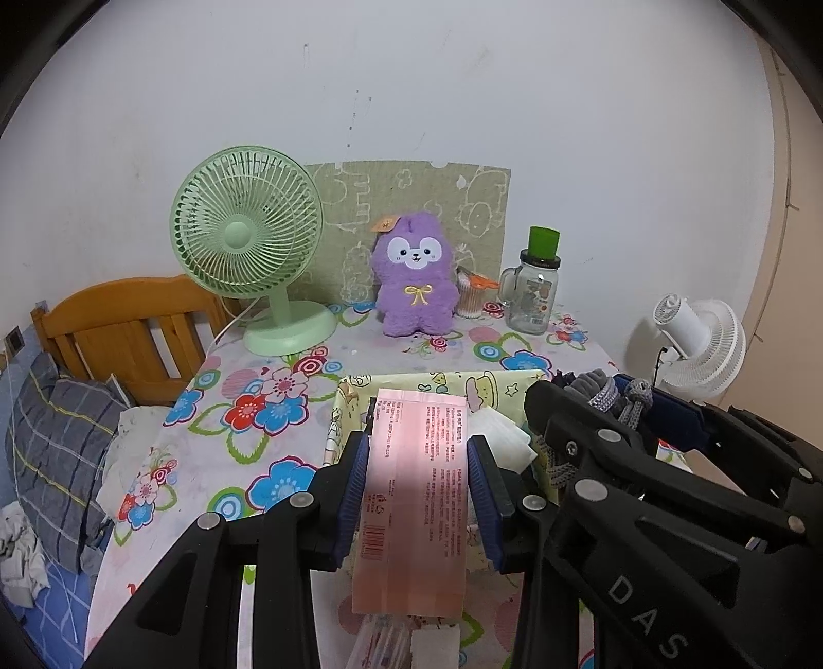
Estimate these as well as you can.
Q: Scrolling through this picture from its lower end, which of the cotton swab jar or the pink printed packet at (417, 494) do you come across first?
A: the pink printed packet
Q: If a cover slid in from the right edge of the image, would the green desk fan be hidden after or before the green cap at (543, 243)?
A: after
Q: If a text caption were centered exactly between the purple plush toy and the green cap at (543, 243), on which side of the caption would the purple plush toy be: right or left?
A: left
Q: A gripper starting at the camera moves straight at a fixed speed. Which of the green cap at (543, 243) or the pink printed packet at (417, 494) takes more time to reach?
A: the green cap
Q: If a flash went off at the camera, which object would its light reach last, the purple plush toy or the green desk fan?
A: the purple plush toy
